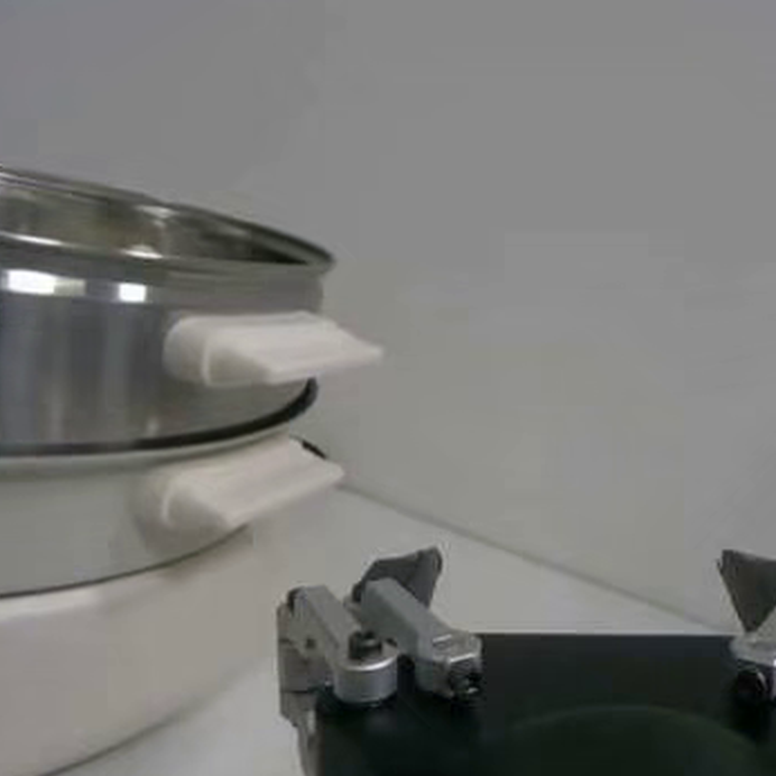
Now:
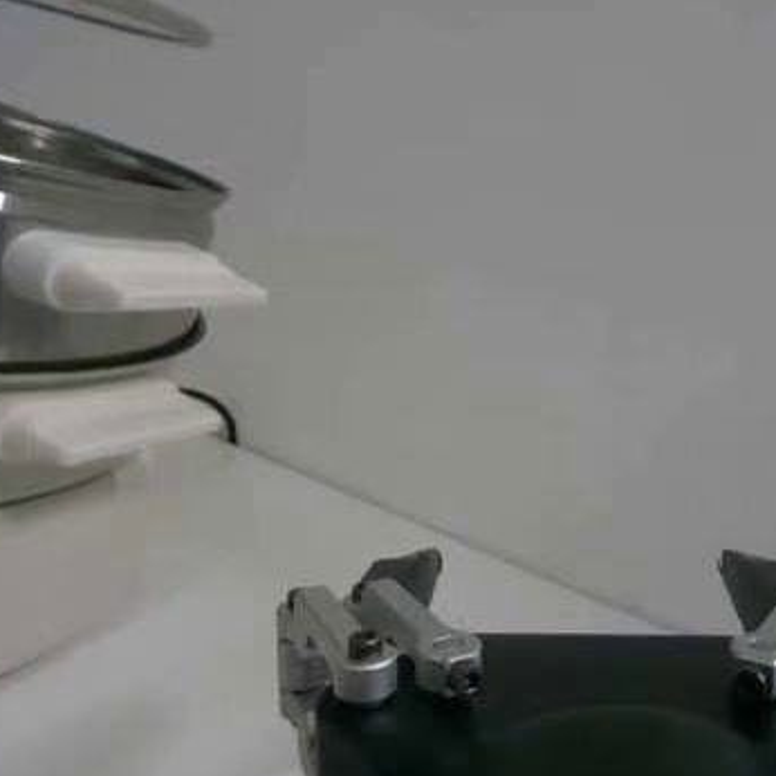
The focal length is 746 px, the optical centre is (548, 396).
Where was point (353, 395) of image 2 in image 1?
[440, 432]
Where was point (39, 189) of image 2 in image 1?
[189, 280]
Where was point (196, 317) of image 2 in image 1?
[310, 375]
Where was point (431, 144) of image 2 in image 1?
[502, 186]
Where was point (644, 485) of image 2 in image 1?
[733, 504]
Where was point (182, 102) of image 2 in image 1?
[265, 165]
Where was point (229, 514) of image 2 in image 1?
[336, 554]
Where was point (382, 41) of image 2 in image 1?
[449, 92]
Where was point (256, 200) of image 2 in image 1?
[339, 252]
